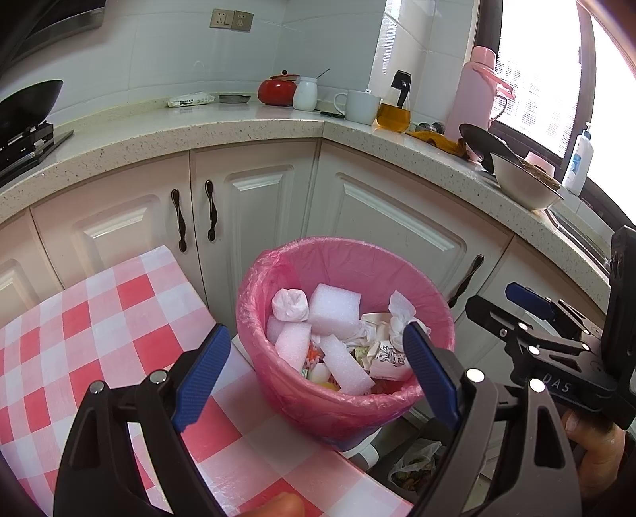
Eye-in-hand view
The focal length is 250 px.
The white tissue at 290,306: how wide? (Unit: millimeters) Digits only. 47
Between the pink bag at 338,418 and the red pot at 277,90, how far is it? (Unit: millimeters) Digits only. 846
